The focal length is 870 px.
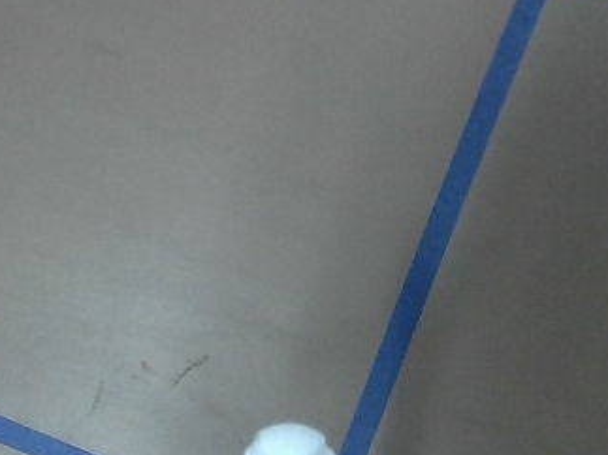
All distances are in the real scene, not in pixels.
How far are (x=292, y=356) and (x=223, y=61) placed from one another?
0.117m

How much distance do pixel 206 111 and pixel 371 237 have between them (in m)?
0.080

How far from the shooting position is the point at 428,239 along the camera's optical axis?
1.098ft

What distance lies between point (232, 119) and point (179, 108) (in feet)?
0.069

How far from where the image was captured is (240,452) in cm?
33.2

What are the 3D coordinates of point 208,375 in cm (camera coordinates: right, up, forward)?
(-3.7, -5.7, 33.3)

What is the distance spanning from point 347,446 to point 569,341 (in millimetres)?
91

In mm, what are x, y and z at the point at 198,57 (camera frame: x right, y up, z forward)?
(-41, 66, 337)

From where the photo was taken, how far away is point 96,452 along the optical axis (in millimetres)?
332

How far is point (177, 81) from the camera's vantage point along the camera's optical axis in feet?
1.105

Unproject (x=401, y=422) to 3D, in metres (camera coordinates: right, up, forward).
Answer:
(0.037, -0.074, 0.333)

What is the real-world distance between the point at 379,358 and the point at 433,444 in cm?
3.8

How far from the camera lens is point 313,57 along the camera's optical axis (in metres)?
0.337

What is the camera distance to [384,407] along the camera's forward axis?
13.10 inches

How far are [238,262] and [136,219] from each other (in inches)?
1.70

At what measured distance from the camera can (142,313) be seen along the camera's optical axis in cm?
33.4

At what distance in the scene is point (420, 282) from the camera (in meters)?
0.334

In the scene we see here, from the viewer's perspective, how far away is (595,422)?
33.2cm
